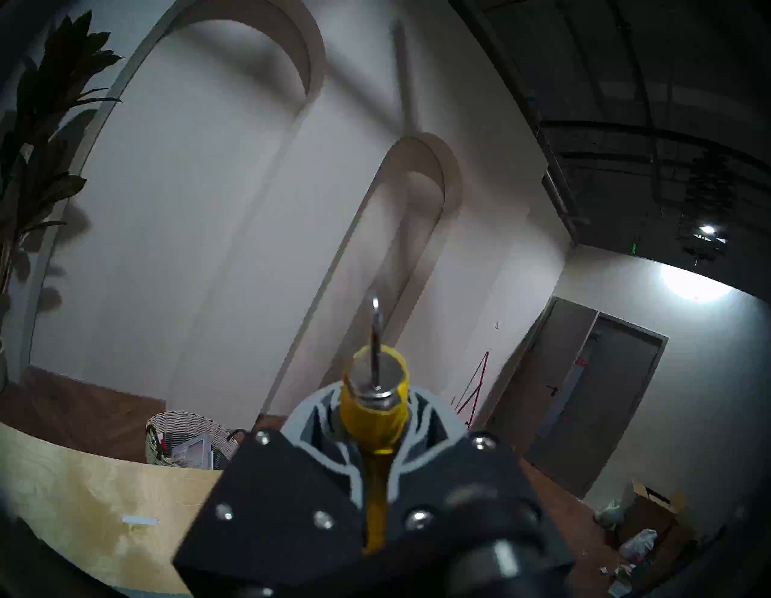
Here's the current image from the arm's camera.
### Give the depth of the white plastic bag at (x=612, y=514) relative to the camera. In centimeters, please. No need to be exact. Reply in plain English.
The depth is 233 centimetres.

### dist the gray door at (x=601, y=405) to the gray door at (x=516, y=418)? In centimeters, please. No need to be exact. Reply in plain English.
About 106 centimetres.

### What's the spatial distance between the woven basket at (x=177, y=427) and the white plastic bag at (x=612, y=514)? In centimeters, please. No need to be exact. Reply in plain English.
Around 384 centimetres, point to point.

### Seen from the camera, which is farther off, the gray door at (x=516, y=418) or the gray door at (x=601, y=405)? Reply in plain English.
The gray door at (x=516, y=418) is farther.

